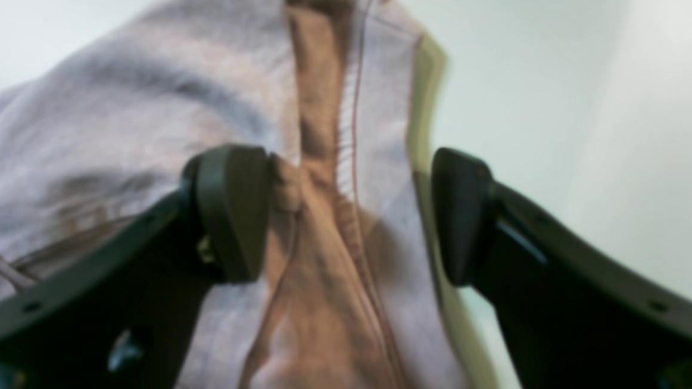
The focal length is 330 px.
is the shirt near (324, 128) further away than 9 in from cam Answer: no
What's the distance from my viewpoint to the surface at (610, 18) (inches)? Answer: The surface at (610, 18) sits about 4 in away.
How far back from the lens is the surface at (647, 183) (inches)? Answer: I'd say 4 in.
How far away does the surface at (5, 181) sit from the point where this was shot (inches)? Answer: The surface at (5, 181) sits about 4 in away.
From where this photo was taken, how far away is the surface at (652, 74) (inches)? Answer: The camera is 4 in from the surface at (652, 74).
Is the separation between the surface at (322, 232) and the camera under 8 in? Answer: yes
